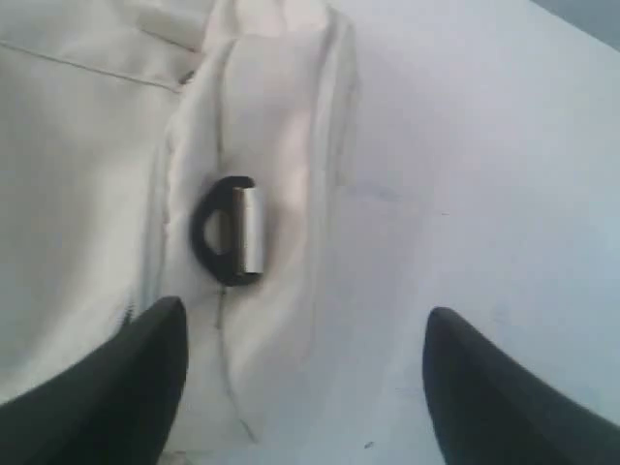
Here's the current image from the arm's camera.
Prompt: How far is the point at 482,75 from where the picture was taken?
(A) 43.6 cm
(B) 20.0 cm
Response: A

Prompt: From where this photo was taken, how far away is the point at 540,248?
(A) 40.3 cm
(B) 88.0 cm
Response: A

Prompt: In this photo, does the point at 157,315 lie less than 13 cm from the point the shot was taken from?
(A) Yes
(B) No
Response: A

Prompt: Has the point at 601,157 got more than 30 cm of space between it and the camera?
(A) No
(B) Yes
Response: B

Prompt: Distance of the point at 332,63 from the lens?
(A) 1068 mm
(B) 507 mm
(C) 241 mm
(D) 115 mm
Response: C

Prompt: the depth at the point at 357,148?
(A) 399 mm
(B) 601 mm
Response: A

